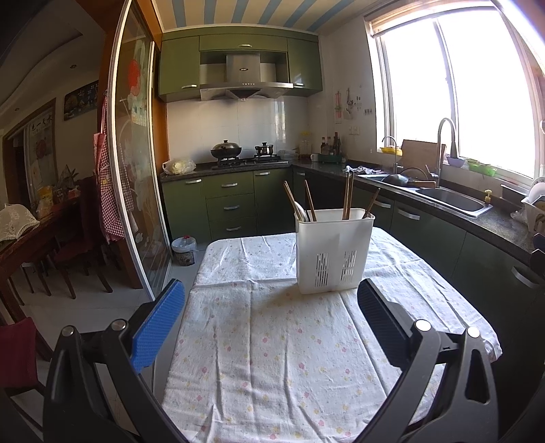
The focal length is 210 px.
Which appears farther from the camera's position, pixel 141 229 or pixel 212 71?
pixel 212 71

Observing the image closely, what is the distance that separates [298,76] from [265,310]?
231.8 centimetres

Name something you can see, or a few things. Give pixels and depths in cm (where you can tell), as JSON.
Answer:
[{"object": "sink", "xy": [453, 201]}, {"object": "white slotted utensil holder", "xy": [333, 250], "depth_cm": 36.2}, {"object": "small table", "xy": [273, 392], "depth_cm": 21.0}]

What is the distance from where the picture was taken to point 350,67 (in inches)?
59.92

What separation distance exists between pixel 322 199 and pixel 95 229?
1.791 metres

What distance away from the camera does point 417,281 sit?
1.260 feet

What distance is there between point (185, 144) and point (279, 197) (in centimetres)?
123.5

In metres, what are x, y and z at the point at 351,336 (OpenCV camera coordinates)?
(0.133, 0.185, 0.290)

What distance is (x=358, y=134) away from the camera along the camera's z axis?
5.705ft

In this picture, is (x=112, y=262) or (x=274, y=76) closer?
(x=112, y=262)

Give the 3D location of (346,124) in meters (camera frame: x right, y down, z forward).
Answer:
(0.764, -0.995, 1.862)

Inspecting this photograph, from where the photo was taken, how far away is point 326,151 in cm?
202.0

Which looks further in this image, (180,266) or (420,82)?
(180,266)

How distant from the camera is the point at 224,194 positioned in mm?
1927

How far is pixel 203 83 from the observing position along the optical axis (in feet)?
6.341

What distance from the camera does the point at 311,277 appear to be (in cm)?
38.4

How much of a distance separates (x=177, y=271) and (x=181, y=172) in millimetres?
909

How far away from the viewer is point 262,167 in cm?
194.3
